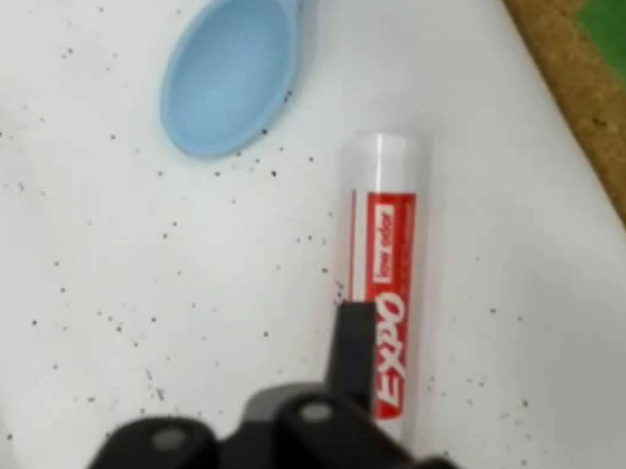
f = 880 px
Query: Which one is deeper in the image, the spot at pixel [575, 283] or the spot at pixel [376, 450]?
Result: the spot at pixel [575, 283]
Query: Let me check the distance from the spoon @ [257, 24] to the spot at pixel [575, 283].
Result: roughly 11.7 centimetres
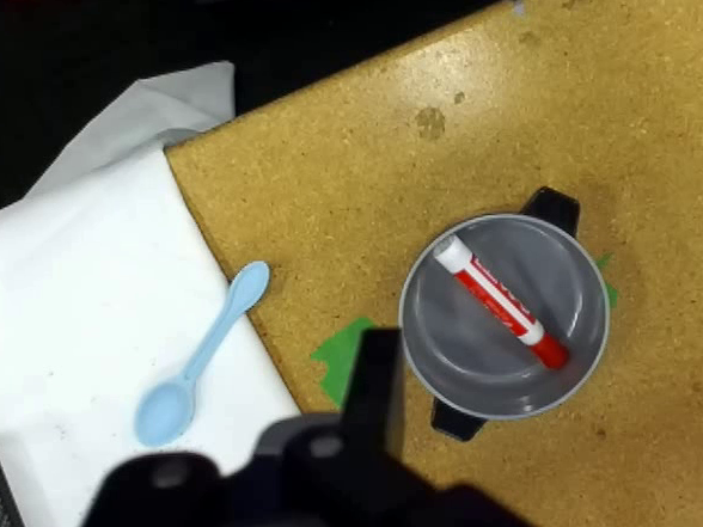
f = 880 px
Query: Let me check the distance from the bowl @ [474, 354] to the marker @ [501, 302].
Result: roughly 6.5 centimetres
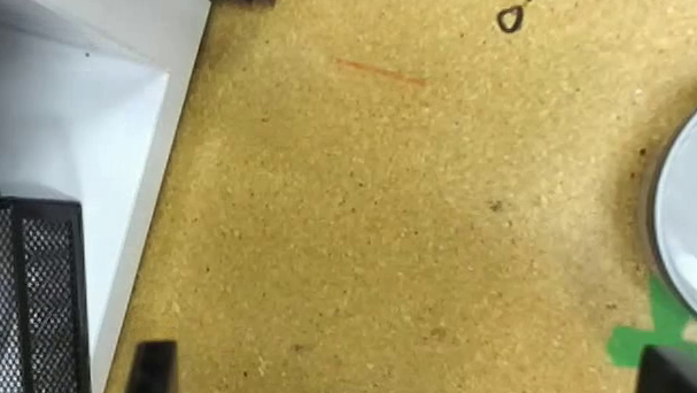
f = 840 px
Query: Let me check the distance from the spot at pixel [80, 145] to the spot at pixel [532, 161].
Result: roughly 22.5 centimetres
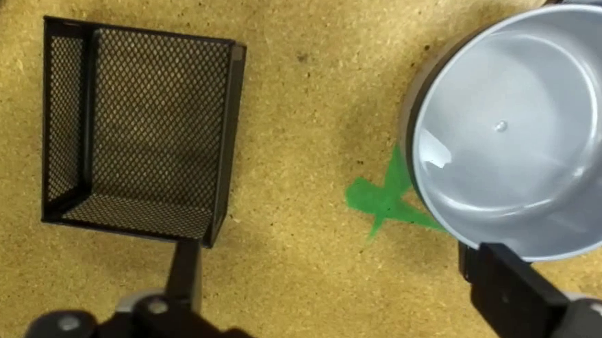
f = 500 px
Query: Let me check the distance from the grey pot @ [540, 152] to the spot at pixel [53, 187].
Result: roughly 28.6 centimetres
